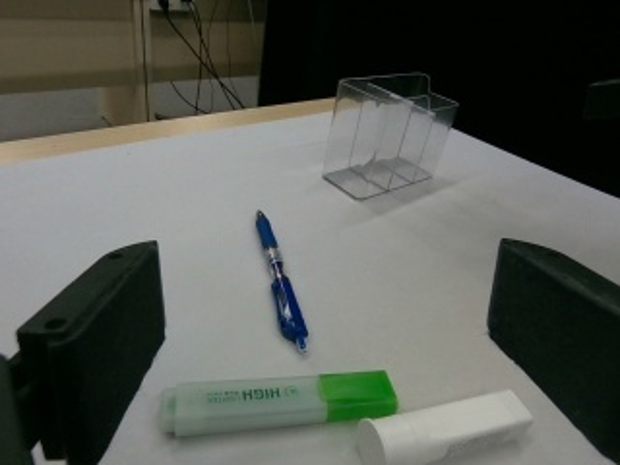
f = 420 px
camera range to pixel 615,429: 0.073 m.
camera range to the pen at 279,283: 0.289 m.
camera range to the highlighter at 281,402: 0.209 m.
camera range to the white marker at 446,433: 0.201 m.
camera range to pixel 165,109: 2.113 m.
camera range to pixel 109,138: 0.494 m.
